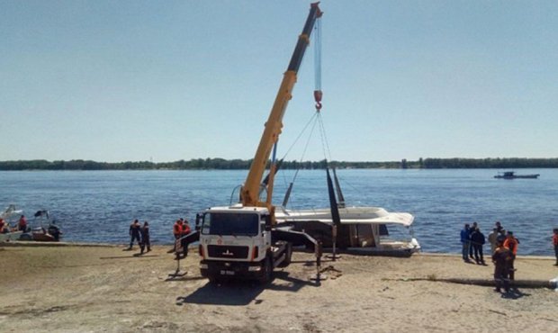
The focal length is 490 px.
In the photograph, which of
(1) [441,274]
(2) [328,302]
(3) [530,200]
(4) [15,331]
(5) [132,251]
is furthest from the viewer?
(3) [530,200]

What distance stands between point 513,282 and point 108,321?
1255cm

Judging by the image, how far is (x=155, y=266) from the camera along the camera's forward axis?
66.0ft

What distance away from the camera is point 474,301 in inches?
575

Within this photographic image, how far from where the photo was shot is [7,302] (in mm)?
14516

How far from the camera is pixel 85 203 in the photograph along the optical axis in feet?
235

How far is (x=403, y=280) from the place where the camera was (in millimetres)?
17312

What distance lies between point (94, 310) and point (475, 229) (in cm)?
1650

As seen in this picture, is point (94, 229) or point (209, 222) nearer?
point (209, 222)

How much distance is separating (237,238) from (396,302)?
5.35m

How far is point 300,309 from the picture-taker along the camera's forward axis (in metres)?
13.9

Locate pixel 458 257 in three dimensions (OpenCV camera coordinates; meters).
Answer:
(8.32, 4.23, 22.78)

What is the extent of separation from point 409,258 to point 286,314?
10.5 metres

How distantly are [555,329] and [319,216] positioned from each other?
54.7 feet

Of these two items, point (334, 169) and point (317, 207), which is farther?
point (317, 207)

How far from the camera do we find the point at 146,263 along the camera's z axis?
2095 cm

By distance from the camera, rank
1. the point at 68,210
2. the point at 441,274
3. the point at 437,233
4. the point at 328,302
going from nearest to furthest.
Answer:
1. the point at 328,302
2. the point at 441,274
3. the point at 437,233
4. the point at 68,210

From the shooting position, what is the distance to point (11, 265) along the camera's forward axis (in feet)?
68.1

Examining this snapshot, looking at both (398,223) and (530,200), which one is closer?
(398,223)

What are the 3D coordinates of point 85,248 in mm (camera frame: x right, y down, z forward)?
(-9965, 4231, 25266)

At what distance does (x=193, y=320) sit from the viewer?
1273 centimetres

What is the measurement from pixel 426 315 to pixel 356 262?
7.98 meters

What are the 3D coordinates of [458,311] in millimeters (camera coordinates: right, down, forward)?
(4918, 3981, 13469)
